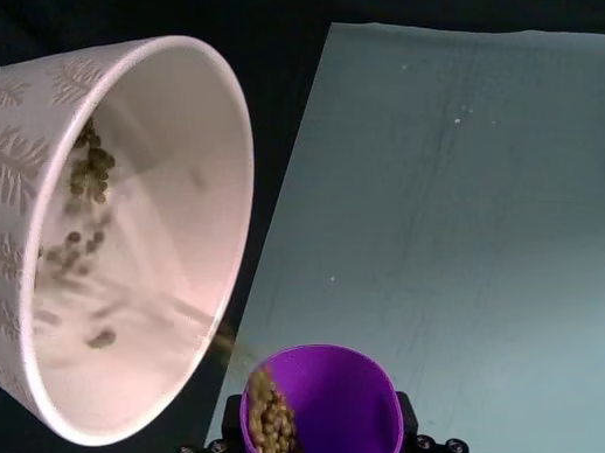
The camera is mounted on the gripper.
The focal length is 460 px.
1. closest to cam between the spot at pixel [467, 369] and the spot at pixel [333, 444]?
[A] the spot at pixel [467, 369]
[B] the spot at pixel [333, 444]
[B]
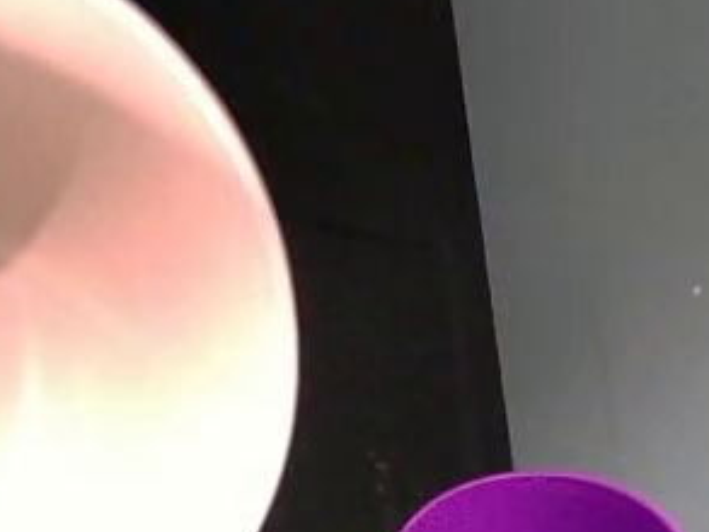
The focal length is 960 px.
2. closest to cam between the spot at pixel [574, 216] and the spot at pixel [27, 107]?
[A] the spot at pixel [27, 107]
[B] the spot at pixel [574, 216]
[A]
